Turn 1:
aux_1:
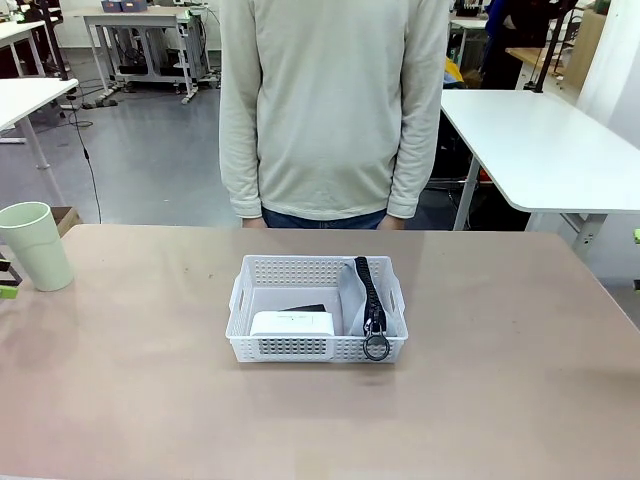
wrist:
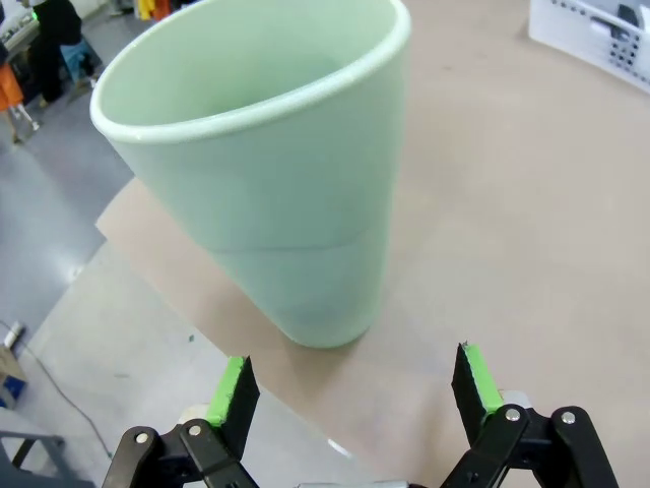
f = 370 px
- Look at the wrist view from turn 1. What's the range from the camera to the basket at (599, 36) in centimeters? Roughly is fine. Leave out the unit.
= 28
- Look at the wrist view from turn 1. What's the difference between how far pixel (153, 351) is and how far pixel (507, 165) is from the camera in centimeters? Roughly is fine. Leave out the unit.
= 89
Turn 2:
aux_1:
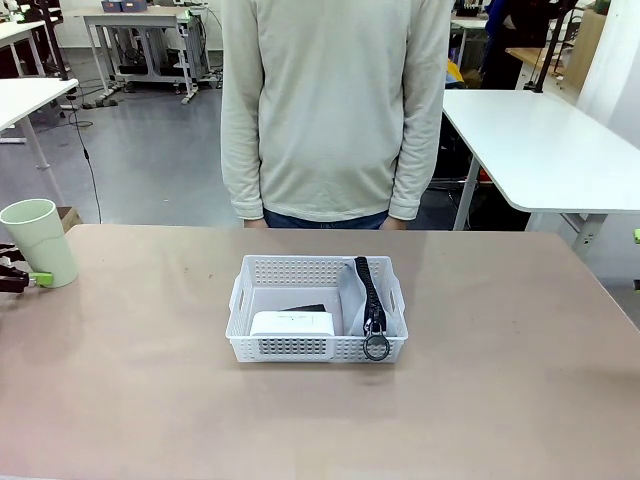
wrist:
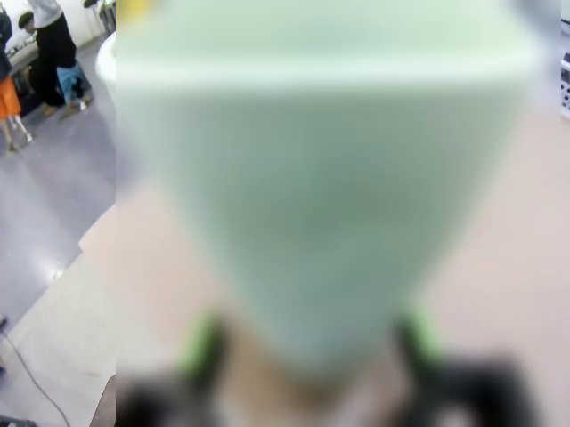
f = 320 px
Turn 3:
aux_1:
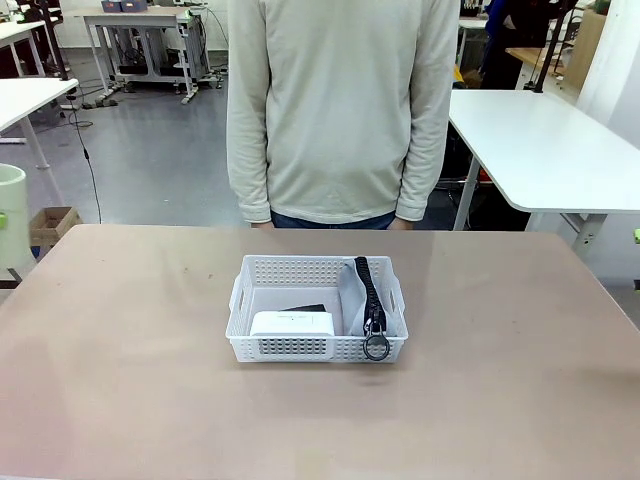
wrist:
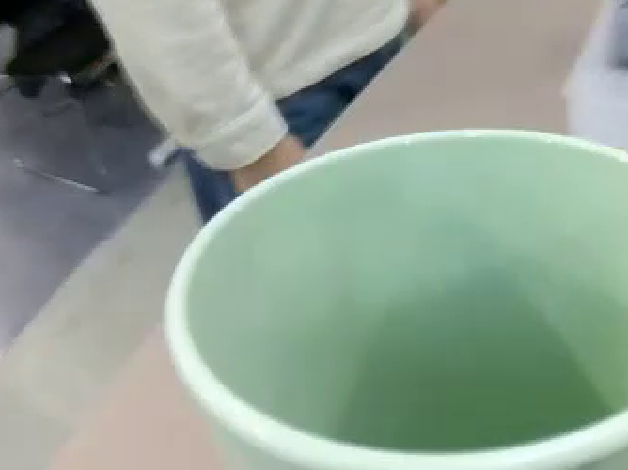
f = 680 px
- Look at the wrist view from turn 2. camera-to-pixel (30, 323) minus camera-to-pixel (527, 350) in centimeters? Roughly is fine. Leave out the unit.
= 96
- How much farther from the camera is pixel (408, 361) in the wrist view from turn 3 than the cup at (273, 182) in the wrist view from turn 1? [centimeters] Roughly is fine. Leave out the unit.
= 6
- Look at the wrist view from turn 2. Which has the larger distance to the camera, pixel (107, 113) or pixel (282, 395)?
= pixel (107, 113)
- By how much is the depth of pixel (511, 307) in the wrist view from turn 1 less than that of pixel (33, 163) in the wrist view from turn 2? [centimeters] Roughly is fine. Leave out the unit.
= 175
